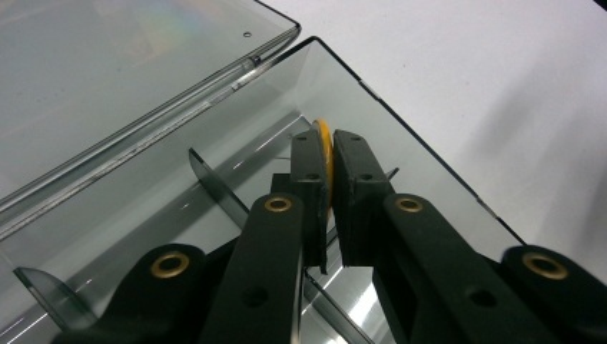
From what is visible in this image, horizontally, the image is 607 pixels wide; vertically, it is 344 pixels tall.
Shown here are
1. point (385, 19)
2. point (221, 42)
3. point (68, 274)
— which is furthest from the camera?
point (385, 19)

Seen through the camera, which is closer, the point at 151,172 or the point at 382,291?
the point at 382,291

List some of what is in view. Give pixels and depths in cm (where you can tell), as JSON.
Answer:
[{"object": "disc", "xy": [325, 154]}, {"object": "open lid", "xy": [129, 79], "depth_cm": 14.3}]

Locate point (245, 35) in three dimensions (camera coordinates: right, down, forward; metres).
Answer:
(-0.032, -0.076, 0.173)

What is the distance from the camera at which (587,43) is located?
0.26 m

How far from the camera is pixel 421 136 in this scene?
17.6 cm

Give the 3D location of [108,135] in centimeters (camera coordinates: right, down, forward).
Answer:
(-8.3, -1.6, 13.1)

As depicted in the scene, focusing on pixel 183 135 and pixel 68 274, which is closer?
pixel 68 274

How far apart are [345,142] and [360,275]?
6.5 cm

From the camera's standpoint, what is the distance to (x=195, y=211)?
0.13m

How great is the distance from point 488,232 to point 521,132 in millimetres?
80

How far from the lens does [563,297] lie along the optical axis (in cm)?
5.3

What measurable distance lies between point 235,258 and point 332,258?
0.267 feet

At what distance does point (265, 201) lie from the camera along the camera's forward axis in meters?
0.08

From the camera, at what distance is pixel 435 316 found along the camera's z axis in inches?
2.10

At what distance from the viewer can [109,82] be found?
0.459ft

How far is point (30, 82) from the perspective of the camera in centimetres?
13.1

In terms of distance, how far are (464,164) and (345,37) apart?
0.338 ft
